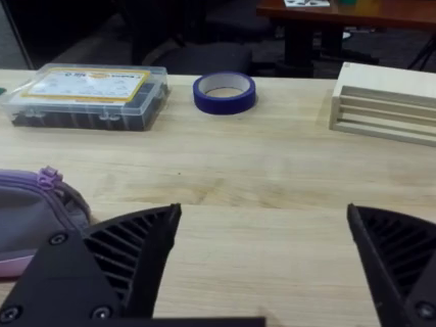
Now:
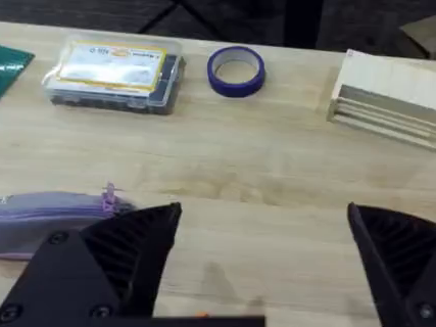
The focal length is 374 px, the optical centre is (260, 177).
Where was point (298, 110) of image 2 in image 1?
[296, 123]
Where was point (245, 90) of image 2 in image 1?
[234, 106]
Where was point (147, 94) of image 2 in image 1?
[122, 104]
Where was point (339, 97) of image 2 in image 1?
[341, 97]
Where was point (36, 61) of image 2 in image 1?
[7, 95]
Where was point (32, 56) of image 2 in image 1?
[2, 91]
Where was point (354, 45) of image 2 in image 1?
hidden
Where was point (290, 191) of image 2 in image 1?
[294, 194]
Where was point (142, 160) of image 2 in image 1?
[109, 171]
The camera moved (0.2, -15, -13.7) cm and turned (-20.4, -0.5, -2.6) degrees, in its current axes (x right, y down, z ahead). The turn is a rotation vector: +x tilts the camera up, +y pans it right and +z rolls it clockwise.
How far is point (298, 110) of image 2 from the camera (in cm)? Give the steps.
In image 1: (296, 123)
Lens distortion: small
With the camera's turn undone = (296, 123) rotated by (20.4, 0.5, 2.6) degrees = (310, -25)
Parallax in y = -25 − 110 = -135 px
Pixels from centre = -25 − 177 = -202 px
Depth = (focal length × move down − pixels from centre × move ahead) ÷ parallax = (374 × (-15) − (-202) × (-13.7)) ÷ (-135) = (-5610 − 2767.4) ÷ (-135) = -8377.4 ÷ (-135) = 62.1 cm
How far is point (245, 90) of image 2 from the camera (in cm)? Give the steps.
In image 1: (234, 106)
Lens distortion: small
With the camera's turn undone = (234, 106) rotated by (20.4, 0.5, 2.6) degrees = (241, -50)
Parallax in y = -50 − 90 = -140 px
Pixels from centre = -50 − 177 = -227 px
Depth = (focal length × move down − pixels from centre × move ahead) ÷ parallax = (374 × (-15) − (-227) × (-13.7)) ÷ (-140) = (-5610 − 3109.9) ÷ (-140) = -8719.9 ÷ (-140) = 62.3 cm
